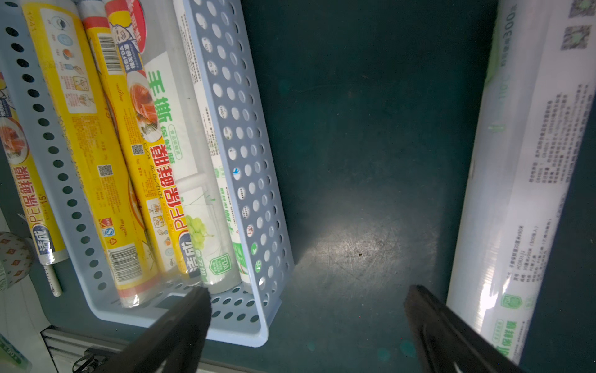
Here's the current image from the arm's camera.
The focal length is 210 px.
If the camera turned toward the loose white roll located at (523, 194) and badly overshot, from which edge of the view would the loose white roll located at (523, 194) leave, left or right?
left
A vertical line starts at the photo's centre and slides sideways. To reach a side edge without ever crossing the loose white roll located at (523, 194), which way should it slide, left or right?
left
